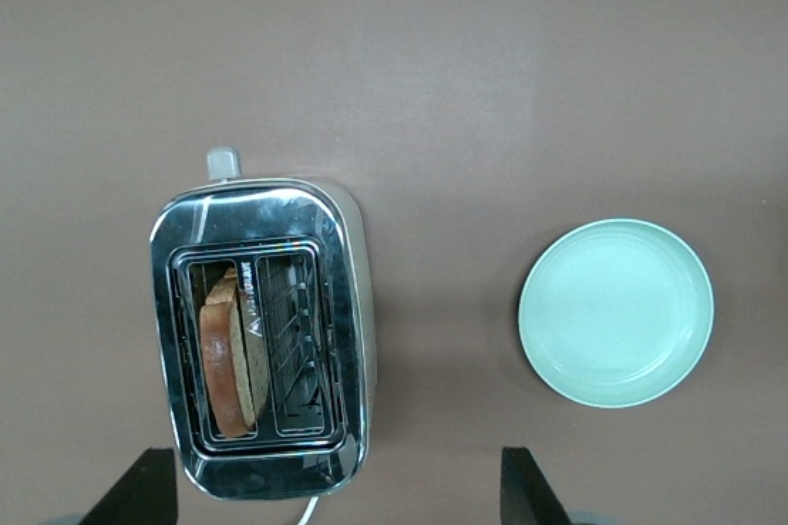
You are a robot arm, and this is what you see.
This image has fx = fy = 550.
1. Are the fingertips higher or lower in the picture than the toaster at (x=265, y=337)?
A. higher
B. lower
B.
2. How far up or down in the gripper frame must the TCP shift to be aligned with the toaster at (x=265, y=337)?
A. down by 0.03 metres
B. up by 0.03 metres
A.
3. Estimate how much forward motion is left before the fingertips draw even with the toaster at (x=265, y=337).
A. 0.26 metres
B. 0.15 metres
A.
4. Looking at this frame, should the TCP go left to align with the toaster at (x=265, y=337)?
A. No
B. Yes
B.
